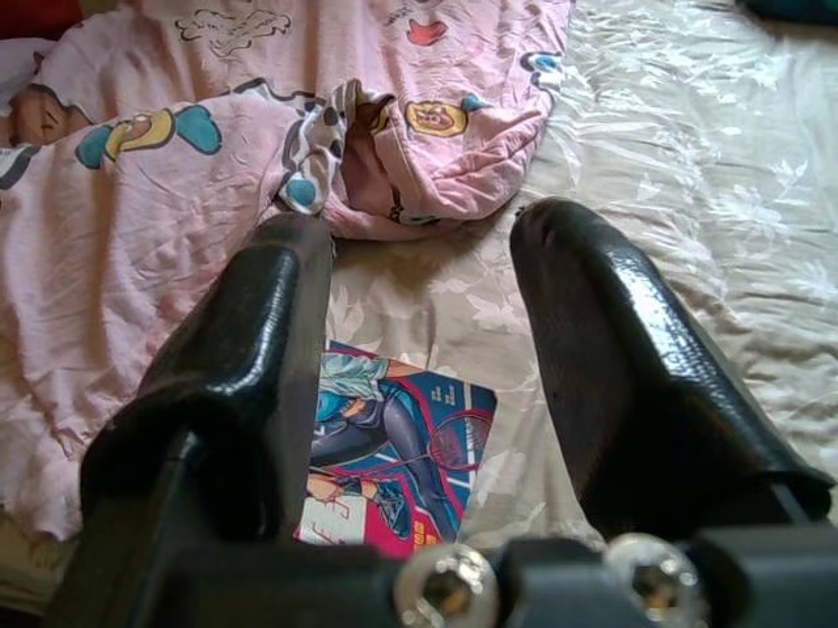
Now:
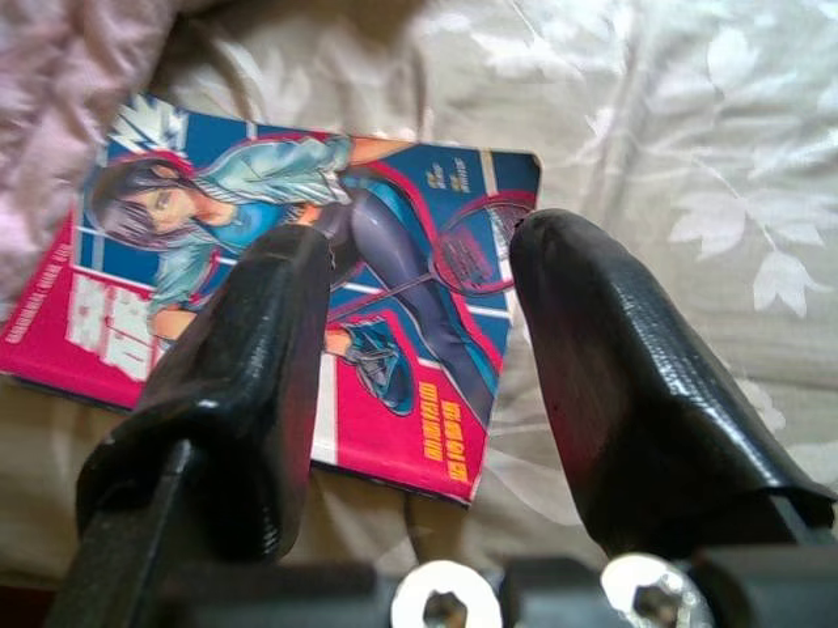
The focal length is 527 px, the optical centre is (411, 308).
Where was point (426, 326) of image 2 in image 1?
[421, 486]
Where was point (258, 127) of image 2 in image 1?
[331, 342]
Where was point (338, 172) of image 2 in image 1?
[378, 380]
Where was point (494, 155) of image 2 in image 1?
[472, 386]
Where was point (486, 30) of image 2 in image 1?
[475, 294]
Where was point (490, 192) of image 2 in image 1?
[467, 408]
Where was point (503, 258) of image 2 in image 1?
[470, 450]
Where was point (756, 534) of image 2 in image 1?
on the gripper
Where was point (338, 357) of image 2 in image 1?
[368, 500]
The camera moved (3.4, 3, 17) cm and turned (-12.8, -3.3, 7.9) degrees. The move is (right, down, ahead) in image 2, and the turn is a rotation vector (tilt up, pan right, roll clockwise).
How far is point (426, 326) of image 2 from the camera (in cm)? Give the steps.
Match in image 1: (421, 486)
Lens distortion: small
With the camera's turn undone = (421, 486) rotated by (12.8, 3.3, -7.9) degrees = (466, 358)
Disparity in x = 466 - 426 = 40 px
Pixels from centre = 466 - 411 = 55 px
Depth = (focal length * move right - pixels from centre * move ahead) / disparity = (527 * 3.4 - 55 * 17) / 40 = (1791.8 - 935) / 40 = 856.8 / 40 = 21.4 cm
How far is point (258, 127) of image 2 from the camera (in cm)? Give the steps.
Match in image 1: (331, 342)
Lens distortion: small
With the camera's turn undone = (331, 342) rotated by (12.8, 3.3, -7.9) degrees = (359, 233)
Disparity in y = 233 - 127 = 106 px
Pixels from centre = 233 - 308 = -75 px
Depth = (focal length * move down - pixels from centre * move ahead) / disparity = (527 * 3 - (-75) * 17) / 106 = (1581 - (-1275)) / 106 = 2856 / 106 = 26.9 cm
